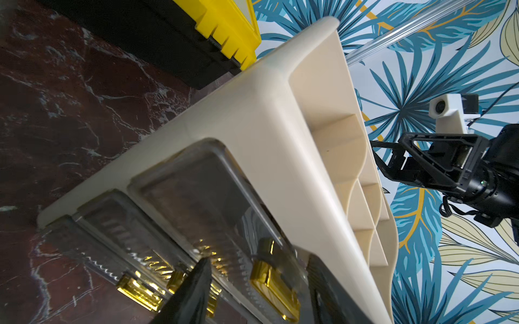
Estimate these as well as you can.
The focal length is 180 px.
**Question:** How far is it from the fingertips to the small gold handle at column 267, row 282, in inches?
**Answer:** About 0.5 in.

